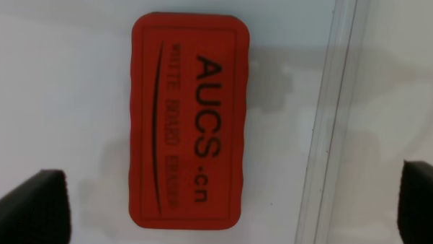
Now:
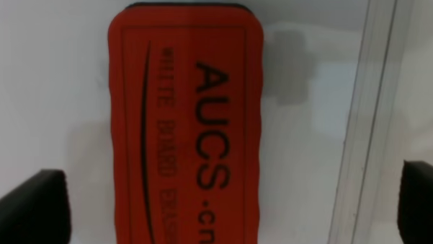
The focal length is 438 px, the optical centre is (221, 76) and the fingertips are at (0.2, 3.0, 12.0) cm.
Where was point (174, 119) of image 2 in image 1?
[179, 99]
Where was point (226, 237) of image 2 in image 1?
[216, 197]
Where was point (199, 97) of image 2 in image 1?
[199, 83]
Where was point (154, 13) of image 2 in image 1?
[167, 17]
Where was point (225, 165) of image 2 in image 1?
[217, 138]
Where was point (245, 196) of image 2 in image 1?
[232, 164]
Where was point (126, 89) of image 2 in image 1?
[143, 75]
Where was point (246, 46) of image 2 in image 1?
[236, 45]
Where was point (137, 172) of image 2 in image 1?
[148, 140]
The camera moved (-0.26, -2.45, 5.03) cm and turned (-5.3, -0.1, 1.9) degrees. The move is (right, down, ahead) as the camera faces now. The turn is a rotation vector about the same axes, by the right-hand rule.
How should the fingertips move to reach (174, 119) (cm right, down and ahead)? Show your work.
Same point in image 1: (179, 99)
Lens distortion: small
Without the rotation = (179, 99) rotated by (5.3, 0.1, -1.9) degrees = (180, 60)
Parallax in y = 60 − 119 = -59 px
Pixels from centre = 60 − 76 = -16 px
Depth = (focal length × move down − pixels from centre × move ahead) / parallax = (438 × (-2.45) − (-16) × 5.03) / (-59) = (-1073.1 − (-80.48)) / (-59) = -992.62 / (-59) = 16.8 cm
Right of the camera = (x − centre x) × depth / focal length = (174 − 221) × 16.8 / 438 = -1.8 cm
Down from the camera = (y − centre y) × depth / focal length = (119 − 76) × 16.8 / 438 = 1.6 cm
From the fingertips = (right, down, depth) − fingertips = (-1.8, 1.6, 16.8) − (0.2, 3.0, 12.0) = (-2.0, -1.4, 4.8) cm
Between the fingers? no
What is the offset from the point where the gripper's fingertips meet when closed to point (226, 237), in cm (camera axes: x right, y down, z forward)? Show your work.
Same point in image 1: (216, 197)
Lens distortion: small
Without the rotation = (216, 197) rotated by (5.3, 0.1, -1.9) degrees = (220, 154)
Parallax in y = 154 − 237 = -83 px
Pixels from centre = 154 − 76 = 78 px
Depth = (focal length × move down − pixels from centre × move ahead) / parallax = (438 × (-2.45) − 78 × 5.03) / (-83) = (-1073.1 − 392.34) / (-83) = -1465.44 / (-83) = 17.7 cm
Right of the camera = (x − centre x) × depth / focal length = (226 − 221) × 17.7 / 438 = 0.2 cm
Down from the camera = (y − centre y) × depth / focal length = (237 − 76) × 17.7 / 438 = 6.5 cm
From the fingertips = (right, down, depth) − fingertips = (0.2, 6.5, 17.7) − (0.2, 3.0, 12.0) = (0.0, 3.5, 5.7) cm
Between the fingers? no
